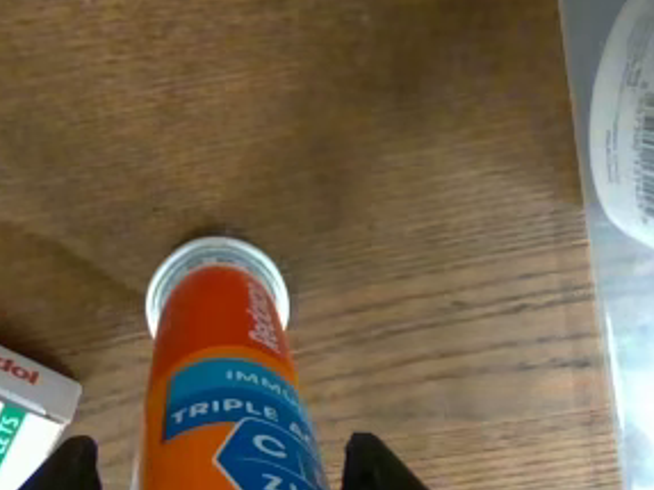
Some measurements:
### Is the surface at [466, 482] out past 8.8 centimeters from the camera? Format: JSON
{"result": true}

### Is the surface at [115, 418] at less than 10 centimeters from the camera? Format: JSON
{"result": false}

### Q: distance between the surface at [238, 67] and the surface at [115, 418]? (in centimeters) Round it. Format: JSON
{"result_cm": 9}

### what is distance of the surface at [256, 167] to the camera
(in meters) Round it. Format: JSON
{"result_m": 0.18}

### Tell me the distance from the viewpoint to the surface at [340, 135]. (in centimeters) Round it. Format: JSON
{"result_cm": 18}

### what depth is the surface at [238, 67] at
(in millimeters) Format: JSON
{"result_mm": 169}

